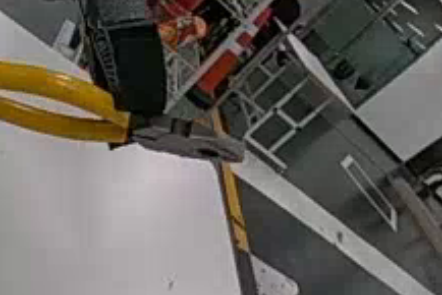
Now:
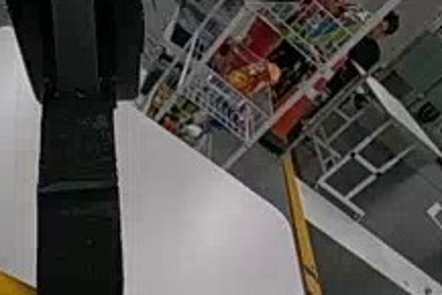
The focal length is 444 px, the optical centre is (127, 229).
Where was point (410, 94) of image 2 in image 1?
[327, 52]
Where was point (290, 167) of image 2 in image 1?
[218, 123]
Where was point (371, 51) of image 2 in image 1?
[291, 7]
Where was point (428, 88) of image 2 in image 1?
[344, 46]
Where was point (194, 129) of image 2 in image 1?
hidden
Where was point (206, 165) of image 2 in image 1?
hidden
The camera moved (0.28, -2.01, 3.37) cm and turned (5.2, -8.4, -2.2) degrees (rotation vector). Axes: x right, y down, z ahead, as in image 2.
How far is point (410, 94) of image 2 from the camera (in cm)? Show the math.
Same point in image 1: (327, 52)
Lens distortion: small
Corrected for the turn = (327, 52) rotated by (-5.2, 8.4, 2.2) degrees = (410, 94)
Parallax in x = 410 - 410 = 0 px, too small to triangulate
Depth ≈ 663.9 cm
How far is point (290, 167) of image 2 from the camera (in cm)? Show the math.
Same point in image 1: (218, 123)
Lens distortion: small
Corrected for the turn = (218, 123) rotated by (-5.2, 8.4, 2.2) degrees = (290, 166)
Parallax in y = 166 - 167 = -1 px, too small to triangulate
Depth ≈ 342.6 cm
